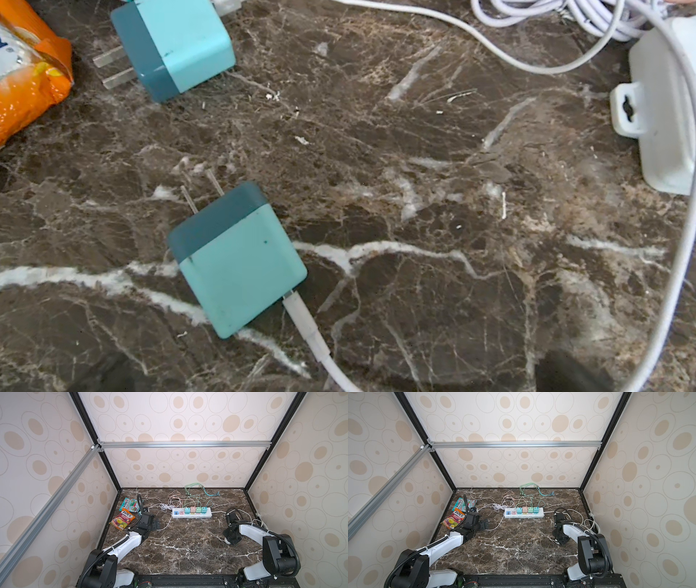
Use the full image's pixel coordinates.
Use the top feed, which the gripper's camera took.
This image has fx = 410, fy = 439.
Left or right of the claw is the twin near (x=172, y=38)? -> left
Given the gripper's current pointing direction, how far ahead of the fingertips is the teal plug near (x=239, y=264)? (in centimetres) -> about 6.2 centimetres
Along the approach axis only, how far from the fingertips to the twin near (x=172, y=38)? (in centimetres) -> about 12.7 centimetres
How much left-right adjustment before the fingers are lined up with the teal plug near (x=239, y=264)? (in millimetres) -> left: 35 millimetres
